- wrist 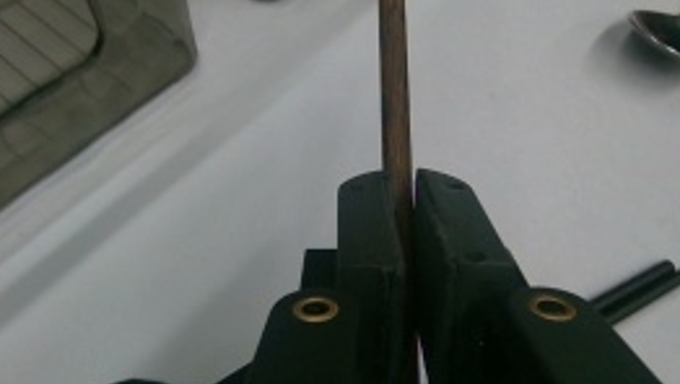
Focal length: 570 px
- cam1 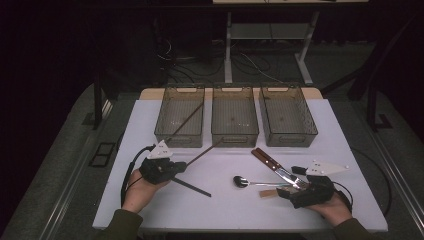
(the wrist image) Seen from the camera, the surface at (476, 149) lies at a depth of 0.197 meters.
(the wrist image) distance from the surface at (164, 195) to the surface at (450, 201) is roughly 0.114 meters
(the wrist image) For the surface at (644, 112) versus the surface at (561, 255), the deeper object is the surface at (644, 112).
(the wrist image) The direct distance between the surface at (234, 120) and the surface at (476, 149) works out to 0.085 meters.
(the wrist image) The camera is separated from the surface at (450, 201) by 0.096 meters.
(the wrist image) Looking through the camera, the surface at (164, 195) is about 0.182 meters away.
